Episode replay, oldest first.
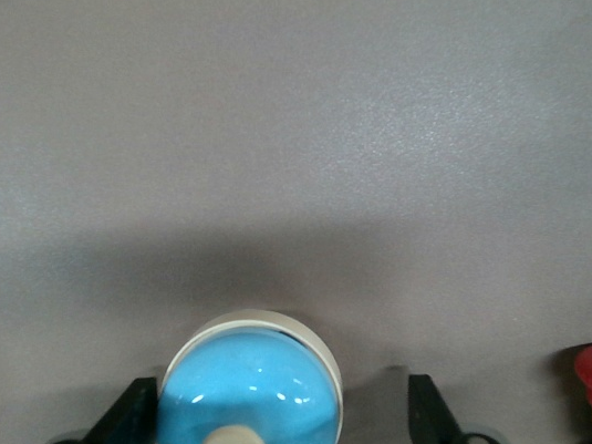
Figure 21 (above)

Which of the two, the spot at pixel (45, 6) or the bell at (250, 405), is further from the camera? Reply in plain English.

The spot at pixel (45, 6) is further.

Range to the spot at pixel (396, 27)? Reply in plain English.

Around 147 millimetres.

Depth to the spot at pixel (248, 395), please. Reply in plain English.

The camera is 118 millimetres from the spot at pixel (248, 395).

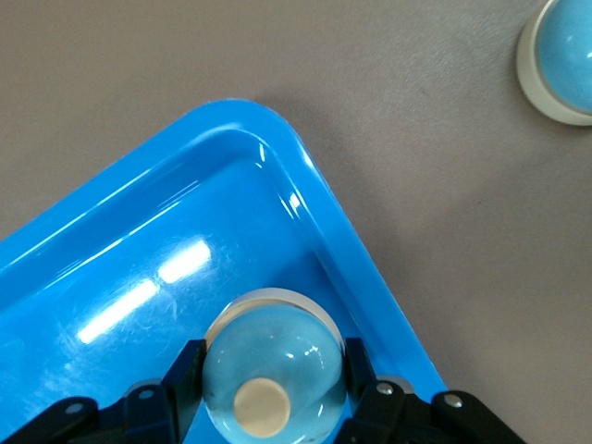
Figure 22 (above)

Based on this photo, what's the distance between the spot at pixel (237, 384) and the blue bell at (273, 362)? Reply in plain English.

I'd say 15 millimetres.

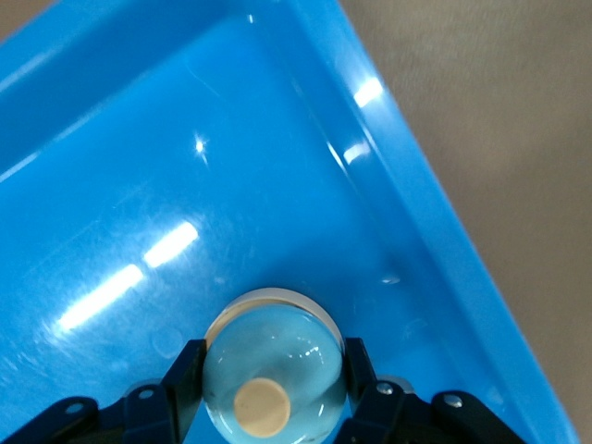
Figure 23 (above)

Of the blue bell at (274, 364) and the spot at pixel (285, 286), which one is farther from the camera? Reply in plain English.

The spot at pixel (285, 286) is further away.

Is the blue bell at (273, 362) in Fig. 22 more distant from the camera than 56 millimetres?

Yes

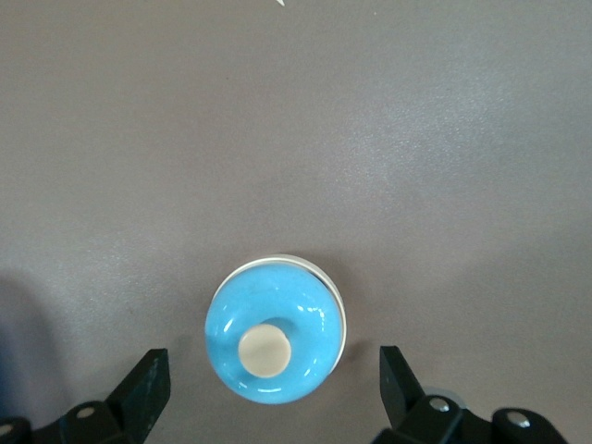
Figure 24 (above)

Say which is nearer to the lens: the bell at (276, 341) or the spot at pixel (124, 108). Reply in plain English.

Pretty sure it's the bell at (276, 341).

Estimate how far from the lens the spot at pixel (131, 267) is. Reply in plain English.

Maybe 178 millimetres.

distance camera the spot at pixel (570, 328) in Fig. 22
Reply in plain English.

About 179 millimetres from the camera.

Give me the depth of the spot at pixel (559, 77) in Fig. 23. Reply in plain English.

Around 145 millimetres.

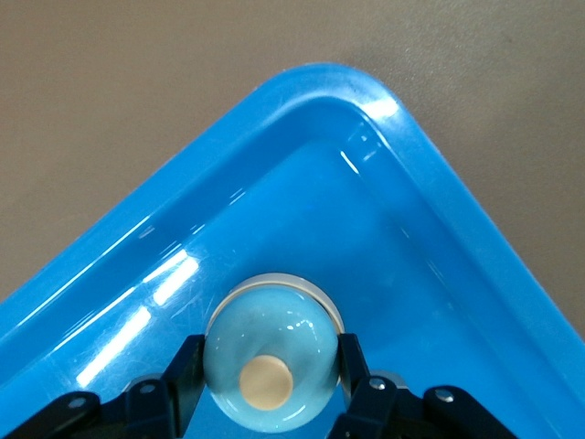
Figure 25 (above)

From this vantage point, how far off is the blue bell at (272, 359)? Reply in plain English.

123 millimetres from the camera.

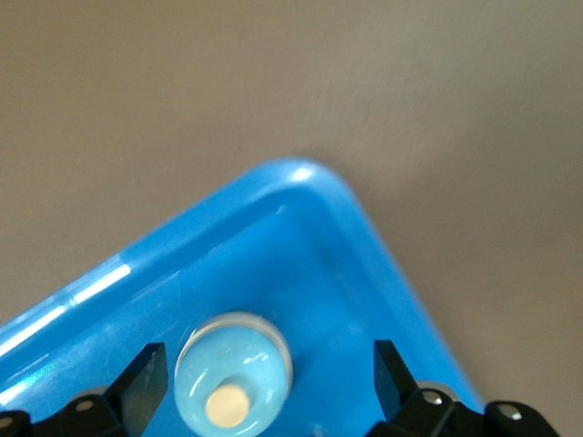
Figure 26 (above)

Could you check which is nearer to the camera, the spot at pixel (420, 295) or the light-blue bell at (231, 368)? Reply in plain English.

The light-blue bell at (231, 368) sits closer.

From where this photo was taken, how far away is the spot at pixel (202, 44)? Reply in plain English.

It's about 202 millimetres away.

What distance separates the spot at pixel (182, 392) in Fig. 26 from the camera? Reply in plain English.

Approximately 170 millimetres.

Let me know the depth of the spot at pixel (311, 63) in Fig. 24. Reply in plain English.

172 millimetres or so.

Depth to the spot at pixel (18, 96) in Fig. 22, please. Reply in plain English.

Roughly 203 millimetres.

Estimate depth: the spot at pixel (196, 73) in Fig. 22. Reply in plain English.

Estimated at 189 millimetres.

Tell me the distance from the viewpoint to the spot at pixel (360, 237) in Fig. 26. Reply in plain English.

Approximately 176 millimetres.

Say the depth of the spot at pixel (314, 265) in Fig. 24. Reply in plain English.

Estimated at 172 millimetres.

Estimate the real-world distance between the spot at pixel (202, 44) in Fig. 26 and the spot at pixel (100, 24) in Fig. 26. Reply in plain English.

Straight line: 58 millimetres.

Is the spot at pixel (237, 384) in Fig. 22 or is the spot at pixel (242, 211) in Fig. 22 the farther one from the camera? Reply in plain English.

My answer is the spot at pixel (242, 211) in Fig. 22.

